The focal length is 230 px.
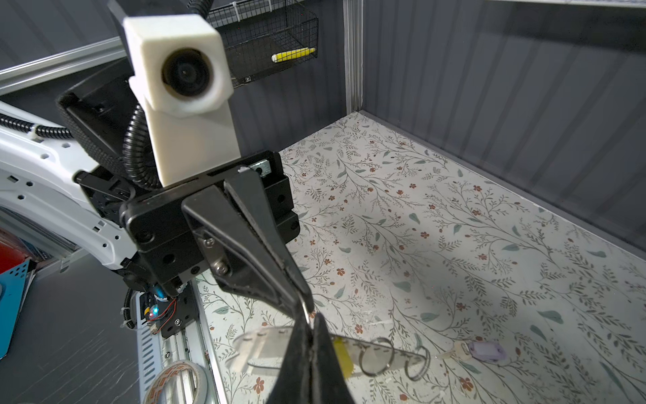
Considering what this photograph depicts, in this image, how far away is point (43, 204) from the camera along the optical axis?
12.22 inches

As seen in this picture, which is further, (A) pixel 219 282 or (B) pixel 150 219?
(A) pixel 219 282

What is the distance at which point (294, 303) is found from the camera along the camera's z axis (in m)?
0.093

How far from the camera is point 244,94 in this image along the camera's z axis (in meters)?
0.686

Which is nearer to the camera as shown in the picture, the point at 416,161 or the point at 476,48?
the point at 476,48

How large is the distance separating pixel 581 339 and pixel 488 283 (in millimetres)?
124

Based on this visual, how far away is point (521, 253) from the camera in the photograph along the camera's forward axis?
43.8cm

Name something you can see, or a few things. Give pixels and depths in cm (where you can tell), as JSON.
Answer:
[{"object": "lilac key", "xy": [486, 351], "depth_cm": 35.0}, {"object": "yellow key", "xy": [341, 357]}, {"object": "key ring", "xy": [382, 357]}]

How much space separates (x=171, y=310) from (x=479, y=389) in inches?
21.55

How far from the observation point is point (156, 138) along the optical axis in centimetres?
12.1

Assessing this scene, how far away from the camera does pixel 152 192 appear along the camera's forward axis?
132mm

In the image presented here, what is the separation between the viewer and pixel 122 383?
0.399 metres

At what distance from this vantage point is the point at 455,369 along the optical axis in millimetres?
343

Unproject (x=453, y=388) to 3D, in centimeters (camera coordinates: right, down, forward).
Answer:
(20.5, 25.9, 33.0)

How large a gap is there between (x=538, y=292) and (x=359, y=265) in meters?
0.308

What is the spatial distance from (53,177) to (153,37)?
0.245 m

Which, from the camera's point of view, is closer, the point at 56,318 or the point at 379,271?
the point at 379,271

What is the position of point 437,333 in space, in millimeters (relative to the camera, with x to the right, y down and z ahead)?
(207, 209, 375)
